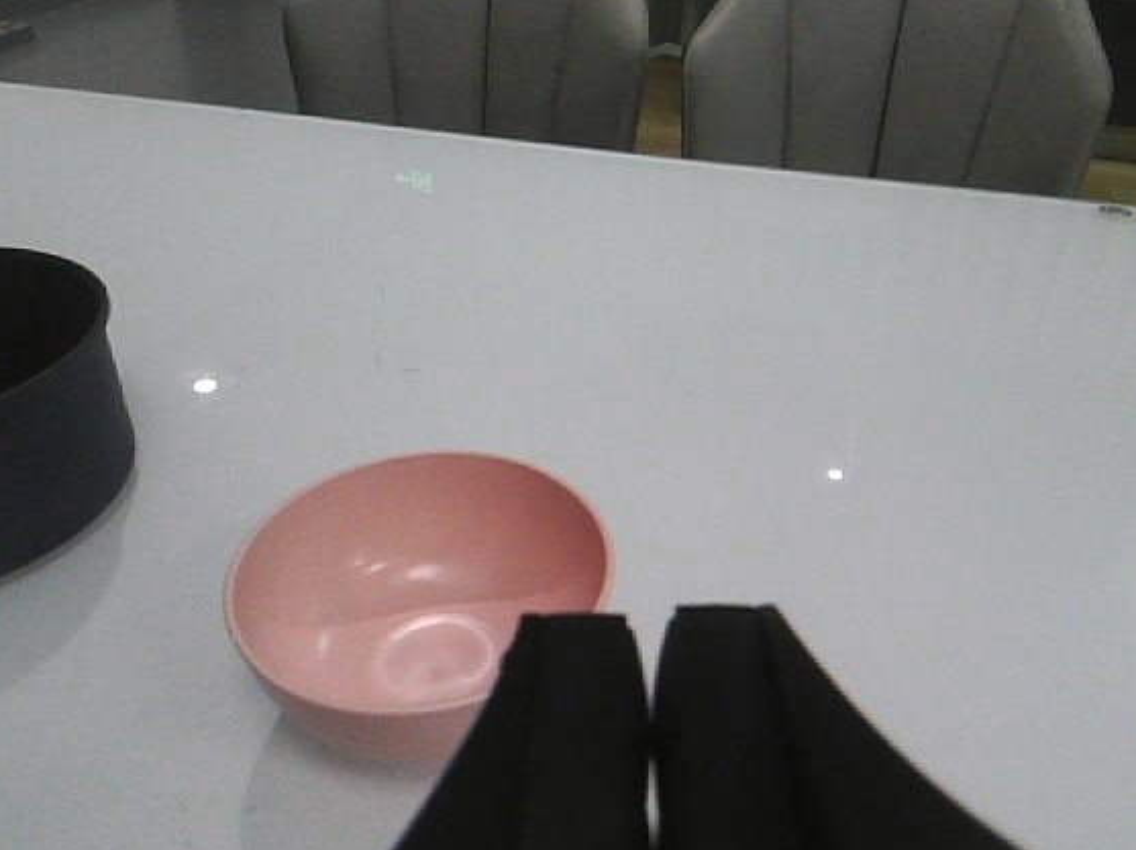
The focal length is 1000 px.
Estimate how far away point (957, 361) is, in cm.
60.1
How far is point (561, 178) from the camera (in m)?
0.827
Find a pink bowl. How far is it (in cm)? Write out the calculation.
Pixel: (376, 598)
Endpoints: (284, 708), (531, 468)
Size in pixels = sqrt((531 - 284)^2 + (708 - 468)^2) = 344 px
Real size: about 13.1 cm
Distance = focal length * real size / size in pixels = 1000 * 13.1 / 344 = 38.1 cm
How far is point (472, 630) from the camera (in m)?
0.392
